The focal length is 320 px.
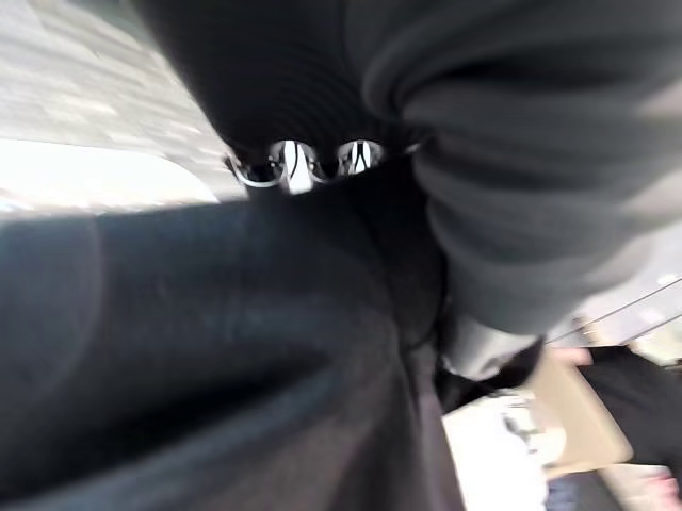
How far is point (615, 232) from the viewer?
0.230 ft

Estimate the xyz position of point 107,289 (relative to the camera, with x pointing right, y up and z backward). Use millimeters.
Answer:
(-56, -5, -74)

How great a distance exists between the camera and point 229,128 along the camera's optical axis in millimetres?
99

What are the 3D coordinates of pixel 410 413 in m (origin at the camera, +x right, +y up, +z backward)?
(0.019, -0.046, -0.100)

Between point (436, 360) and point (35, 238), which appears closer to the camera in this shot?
point (35, 238)

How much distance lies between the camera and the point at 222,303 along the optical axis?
0.08 m

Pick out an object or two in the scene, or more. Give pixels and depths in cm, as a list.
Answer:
- black cloth [213,319]: 8.0 cm

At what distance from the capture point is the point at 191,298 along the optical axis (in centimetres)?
8.0

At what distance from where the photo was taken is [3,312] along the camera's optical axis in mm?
66

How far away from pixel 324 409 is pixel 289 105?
8.4cm

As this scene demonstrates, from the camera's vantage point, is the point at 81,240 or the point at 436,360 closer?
the point at 81,240

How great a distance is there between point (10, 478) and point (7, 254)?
1.81 inches

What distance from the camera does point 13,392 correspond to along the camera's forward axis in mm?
63

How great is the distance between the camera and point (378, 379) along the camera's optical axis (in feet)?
0.31

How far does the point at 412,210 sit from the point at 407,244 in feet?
0.04

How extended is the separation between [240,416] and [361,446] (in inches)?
1.40

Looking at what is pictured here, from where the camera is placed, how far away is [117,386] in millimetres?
71
